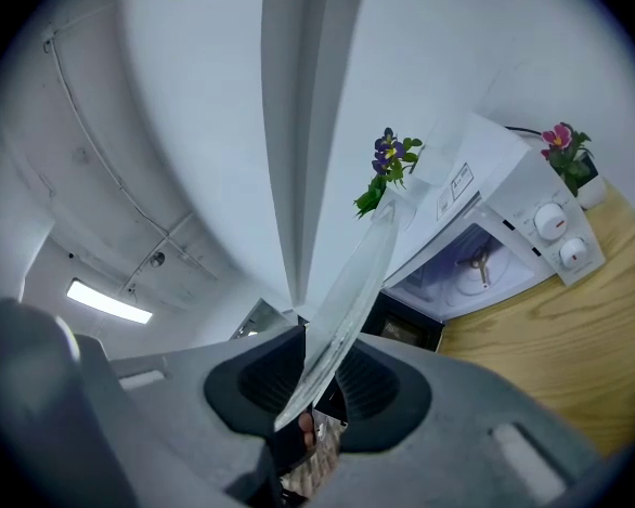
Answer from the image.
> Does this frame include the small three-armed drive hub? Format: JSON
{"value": true}
